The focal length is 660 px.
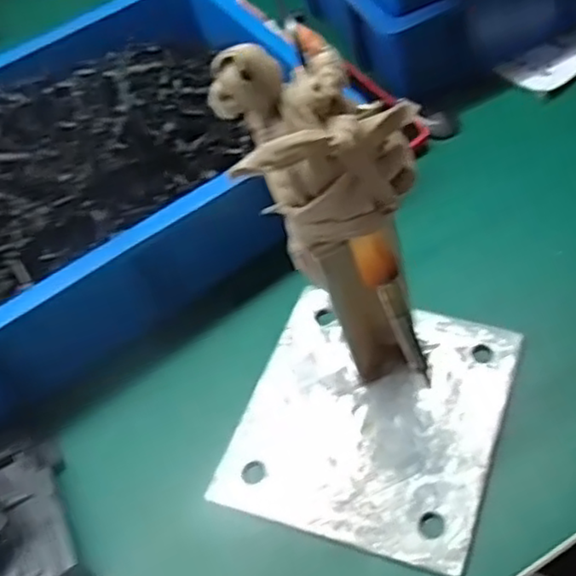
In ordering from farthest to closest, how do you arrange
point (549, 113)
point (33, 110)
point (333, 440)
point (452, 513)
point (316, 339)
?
point (549, 113)
point (33, 110)
point (316, 339)
point (333, 440)
point (452, 513)

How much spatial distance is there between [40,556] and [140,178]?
298mm

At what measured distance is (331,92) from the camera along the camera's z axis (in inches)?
12.47

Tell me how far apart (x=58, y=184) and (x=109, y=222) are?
0.159ft

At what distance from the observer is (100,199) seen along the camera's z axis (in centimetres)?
59.4

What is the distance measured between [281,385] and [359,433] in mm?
80

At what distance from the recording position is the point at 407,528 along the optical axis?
452 millimetres

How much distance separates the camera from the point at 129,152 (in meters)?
0.596

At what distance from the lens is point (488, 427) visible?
1.566ft

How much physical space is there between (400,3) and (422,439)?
40.4 cm

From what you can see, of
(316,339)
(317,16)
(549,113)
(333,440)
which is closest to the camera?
(333,440)

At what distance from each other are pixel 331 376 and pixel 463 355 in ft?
0.359

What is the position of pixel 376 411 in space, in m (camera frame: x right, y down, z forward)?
(0.071, 0.096, 0.508)

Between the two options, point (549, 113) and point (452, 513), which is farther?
point (549, 113)

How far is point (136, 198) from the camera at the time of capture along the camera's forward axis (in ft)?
1.949

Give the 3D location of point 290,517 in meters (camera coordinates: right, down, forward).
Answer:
(0.005, 0.163, 0.478)

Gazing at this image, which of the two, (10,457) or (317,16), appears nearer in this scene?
(10,457)

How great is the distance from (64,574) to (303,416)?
192 mm

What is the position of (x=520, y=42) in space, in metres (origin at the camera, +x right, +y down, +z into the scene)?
(0.263, -0.279, 0.707)

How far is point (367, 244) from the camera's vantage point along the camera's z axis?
37.5 cm

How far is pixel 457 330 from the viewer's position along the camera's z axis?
20.66 inches

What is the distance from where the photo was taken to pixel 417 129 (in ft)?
2.130

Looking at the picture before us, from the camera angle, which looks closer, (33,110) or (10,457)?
(10,457)
